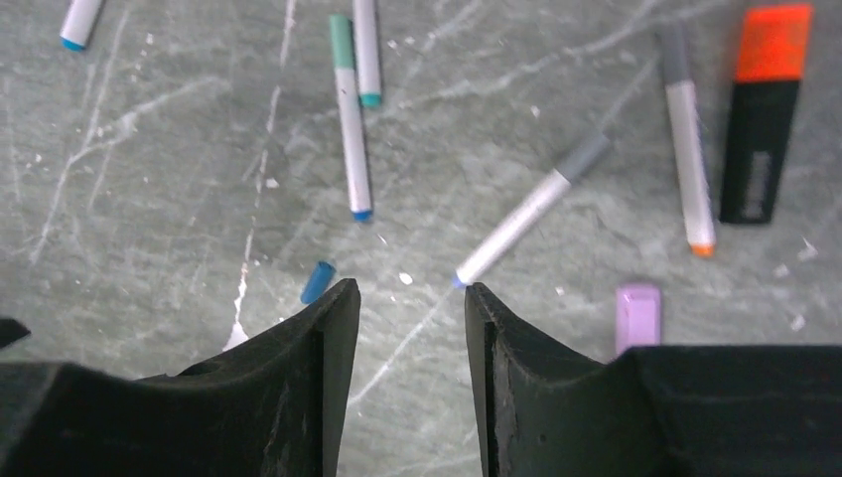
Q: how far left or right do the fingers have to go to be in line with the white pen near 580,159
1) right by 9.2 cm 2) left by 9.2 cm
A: 1
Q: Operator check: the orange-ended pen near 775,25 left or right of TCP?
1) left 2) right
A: 2
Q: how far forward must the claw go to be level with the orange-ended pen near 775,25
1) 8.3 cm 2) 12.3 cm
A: 2
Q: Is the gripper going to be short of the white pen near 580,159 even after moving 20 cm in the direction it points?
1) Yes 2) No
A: 2
